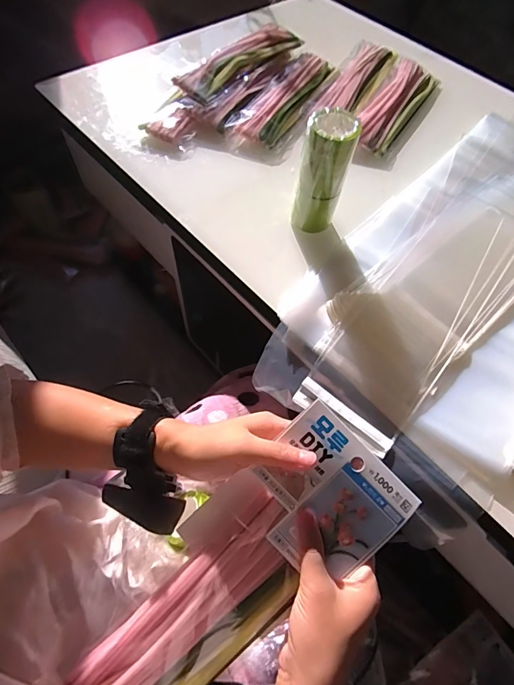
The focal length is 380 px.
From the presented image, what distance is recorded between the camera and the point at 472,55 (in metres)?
1.407

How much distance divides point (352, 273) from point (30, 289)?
100.9 centimetres

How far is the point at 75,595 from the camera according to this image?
35.7cm

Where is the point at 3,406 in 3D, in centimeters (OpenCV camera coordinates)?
(-20.9, 5.3, 31.6)

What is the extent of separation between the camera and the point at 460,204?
609 mm

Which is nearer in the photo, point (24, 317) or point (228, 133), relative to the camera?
point (228, 133)

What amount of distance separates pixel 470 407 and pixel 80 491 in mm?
465

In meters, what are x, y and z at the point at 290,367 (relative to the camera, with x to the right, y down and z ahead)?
(0.041, 0.032, 0.475)

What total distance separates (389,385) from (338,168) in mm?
281

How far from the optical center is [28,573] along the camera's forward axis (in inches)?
14.09

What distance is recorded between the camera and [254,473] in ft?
0.981

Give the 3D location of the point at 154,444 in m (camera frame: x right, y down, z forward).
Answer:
(-0.083, 0.082, 0.308)

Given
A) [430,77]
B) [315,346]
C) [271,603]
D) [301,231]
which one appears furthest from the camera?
[430,77]

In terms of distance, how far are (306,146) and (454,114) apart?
478mm

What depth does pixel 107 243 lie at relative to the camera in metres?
1.163

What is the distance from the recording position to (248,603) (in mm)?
296

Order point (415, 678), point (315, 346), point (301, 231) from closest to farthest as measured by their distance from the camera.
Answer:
point (315, 346)
point (301, 231)
point (415, 678)

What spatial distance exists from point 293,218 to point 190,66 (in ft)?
1.295

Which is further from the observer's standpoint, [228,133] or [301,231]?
[228,133]

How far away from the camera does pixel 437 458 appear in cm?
41.8

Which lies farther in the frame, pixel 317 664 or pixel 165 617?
pixel 165 617

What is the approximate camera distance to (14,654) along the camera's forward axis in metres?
0.302

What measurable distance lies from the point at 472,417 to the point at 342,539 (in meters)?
0.241
